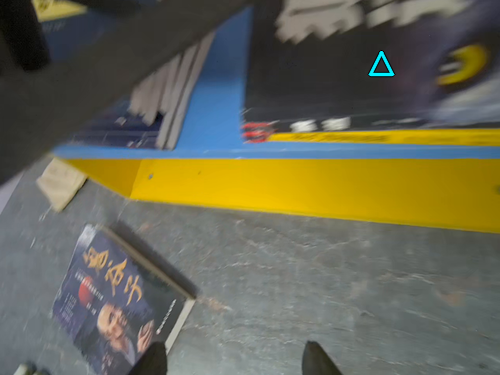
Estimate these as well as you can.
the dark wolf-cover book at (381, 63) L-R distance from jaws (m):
0.079 right
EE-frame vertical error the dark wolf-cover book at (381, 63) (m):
0.089 up
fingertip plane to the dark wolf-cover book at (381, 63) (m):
0.090
